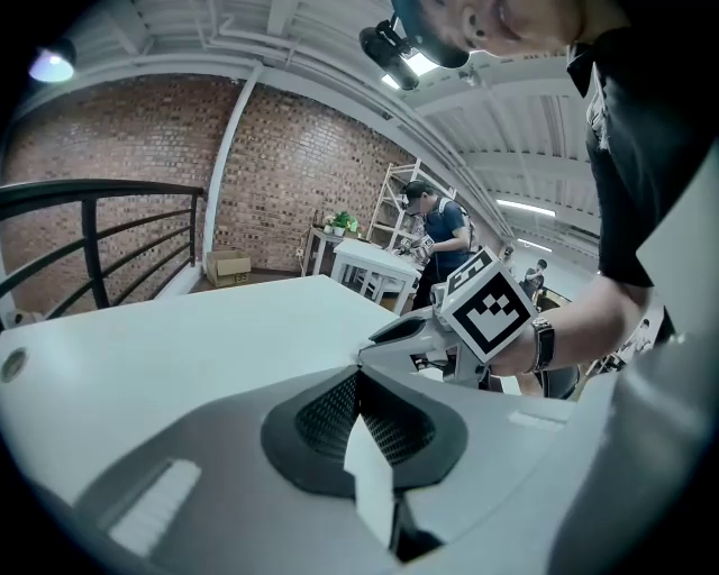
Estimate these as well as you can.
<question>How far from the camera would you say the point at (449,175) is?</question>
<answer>2.77 m.</answer>
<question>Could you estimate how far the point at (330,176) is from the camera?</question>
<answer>1.92 m.</answer>
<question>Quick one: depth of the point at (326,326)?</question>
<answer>0.30 m.</answer>
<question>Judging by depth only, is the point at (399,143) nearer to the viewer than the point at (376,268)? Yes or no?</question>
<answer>No.</answer>
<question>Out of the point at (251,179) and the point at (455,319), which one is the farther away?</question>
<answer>The point at (251,179).</answer>
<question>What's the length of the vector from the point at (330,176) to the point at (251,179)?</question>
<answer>0.95 m.</answer>
